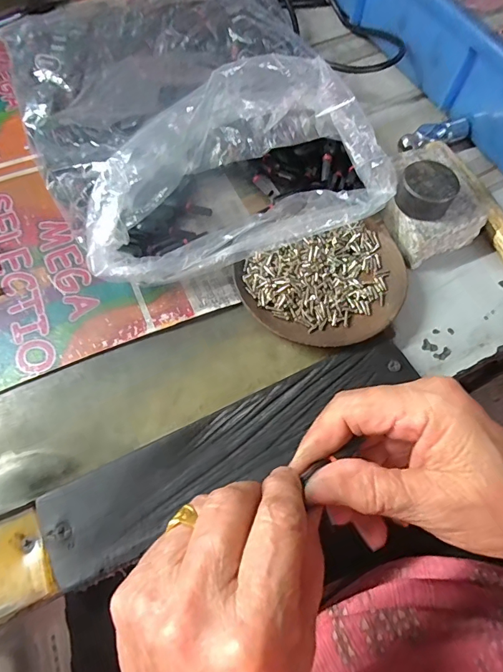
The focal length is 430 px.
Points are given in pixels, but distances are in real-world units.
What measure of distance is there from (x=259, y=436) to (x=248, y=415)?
14mm

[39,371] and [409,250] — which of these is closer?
[39,371]

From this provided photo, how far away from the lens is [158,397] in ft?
0.859

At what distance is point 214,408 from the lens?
0.260 m

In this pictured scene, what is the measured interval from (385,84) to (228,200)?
217mm

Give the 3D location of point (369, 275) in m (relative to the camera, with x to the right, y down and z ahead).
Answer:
(0.082, -0.043, 0.296)

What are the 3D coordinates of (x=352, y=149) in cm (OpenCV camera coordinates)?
(7.0, -12.9, 29.1)

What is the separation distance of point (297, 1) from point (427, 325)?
401 millimetres

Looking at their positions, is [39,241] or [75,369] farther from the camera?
[39,241]

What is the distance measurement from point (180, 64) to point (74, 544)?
14.12 inches

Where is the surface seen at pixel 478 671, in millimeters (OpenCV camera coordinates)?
(119, 175, 227)

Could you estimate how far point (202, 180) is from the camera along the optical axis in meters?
0.338

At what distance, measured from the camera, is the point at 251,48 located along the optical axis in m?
0.349

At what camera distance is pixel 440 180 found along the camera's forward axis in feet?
0.935

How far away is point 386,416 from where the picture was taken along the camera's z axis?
185mm

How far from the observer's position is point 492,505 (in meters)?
0.170

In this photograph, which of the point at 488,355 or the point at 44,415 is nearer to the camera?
the point at 44,415

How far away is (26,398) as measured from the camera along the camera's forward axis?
258 mm

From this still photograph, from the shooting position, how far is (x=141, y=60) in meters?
0.357

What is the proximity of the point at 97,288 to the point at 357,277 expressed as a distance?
0.181 m

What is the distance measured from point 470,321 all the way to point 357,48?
1.038 feet

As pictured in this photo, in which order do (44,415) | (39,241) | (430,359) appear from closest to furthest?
(44,415)
(430,359)
(39,241)

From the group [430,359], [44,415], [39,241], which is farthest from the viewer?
[39,241]
